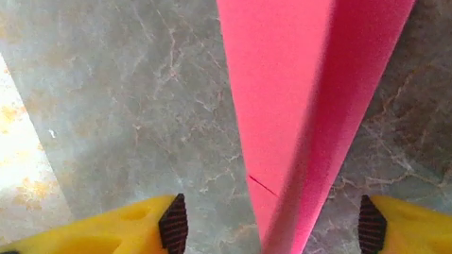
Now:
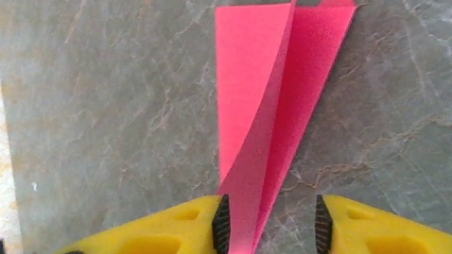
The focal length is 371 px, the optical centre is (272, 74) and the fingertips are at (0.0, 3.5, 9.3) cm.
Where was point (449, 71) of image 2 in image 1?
out of view
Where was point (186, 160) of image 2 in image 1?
[215, 125]
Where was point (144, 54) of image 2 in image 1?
out of view
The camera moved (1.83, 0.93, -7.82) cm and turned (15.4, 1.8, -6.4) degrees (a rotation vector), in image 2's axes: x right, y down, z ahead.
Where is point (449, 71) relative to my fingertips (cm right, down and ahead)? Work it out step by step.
In image 1: out of view, so can't triangulate
Depth ≈ 12.3 cm
Right of the camera = (x - centre x) * depth / focal length = (449 - 272) * 12.3 / 371 = 5.9 cm
Down from the camera = (y - centre y) * depth / focal length = (71 - 74) * 12.3 / 371 = -0.1 cm
Offset = (right, down, depth) - fingertips = (5.9, -0.1, 12.3) - (0.0, 3.5, 9.3) = (5.9, -3.6, 3.0) cm
Would the fingertips close on that exact spot? no
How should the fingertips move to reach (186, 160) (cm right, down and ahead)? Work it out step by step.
In image 1: (215, 125)
Lens distortion: small
With the camera's turn undone = (215, 125) rotated by (-15.4, -1.8, 6.4) degrees = (187, 225)
Shift in y = 225 - 160 = 65 px
Pixels from centre = 225 - 74 = 151 px
Depth = (focal length * move down - pixels from centre * move ahead) / shift = (371 * 0.93 - 151 * (-7.82)) / 65 = (345.03 - (-1180.82)) / 65 = 1525.85 / 65 = 23.5 cm
Right of the camera = (x - centre x) * depth / focal length = (186 - 272) * 23.5 / 371 = -5.4 cm
Down from the camera = (y - centre y) * depth / focal length = (160 - 74) * 23.5 / 371 = 5.4 cm
Offset = (right, down, depth) - fingertips = (-5.4, 5.4, 23.5) - (0.0, 3.5, 9.3) = (-5.4, 1.9, 14.2) cm
Would the fingertips close on that exact spot? no
